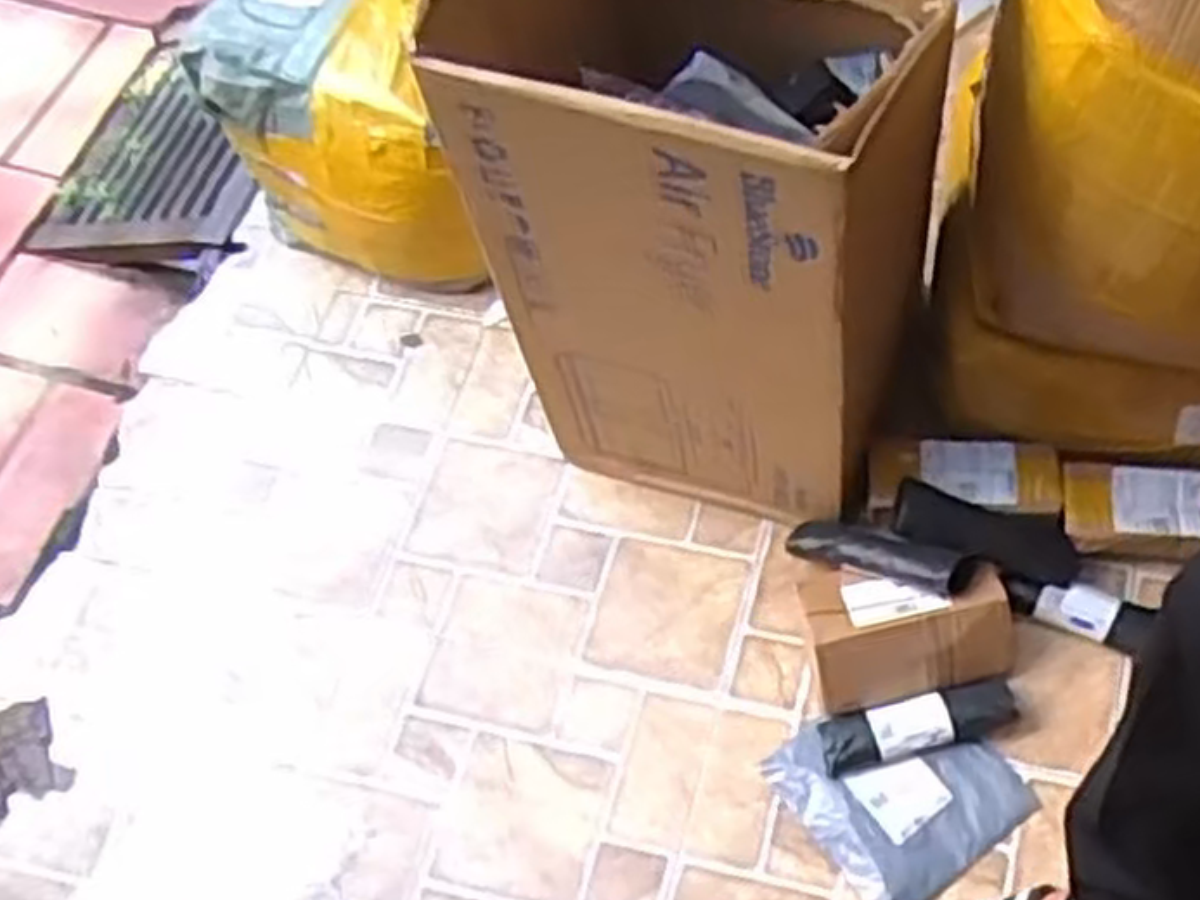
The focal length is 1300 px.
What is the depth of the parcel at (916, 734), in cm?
130.7
